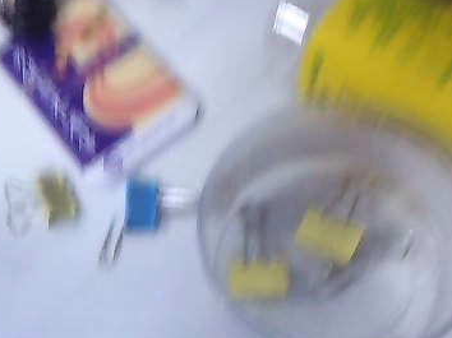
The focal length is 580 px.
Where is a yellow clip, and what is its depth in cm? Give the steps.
Pixel: (324, 235)
Opposite edges: (300, 222), (357, 247)
Apparent size = sqrt((357 - 300)**2 + (247 - 222)**2) = 62 px
Physical size ~ 2.6 cm
Distance from the camera = focal length * physical size / apparent size = 580 * 2.6 / 62 = 24.3 cm
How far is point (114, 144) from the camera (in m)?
0.296
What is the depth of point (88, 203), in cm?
29.3
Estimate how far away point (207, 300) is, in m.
0.265
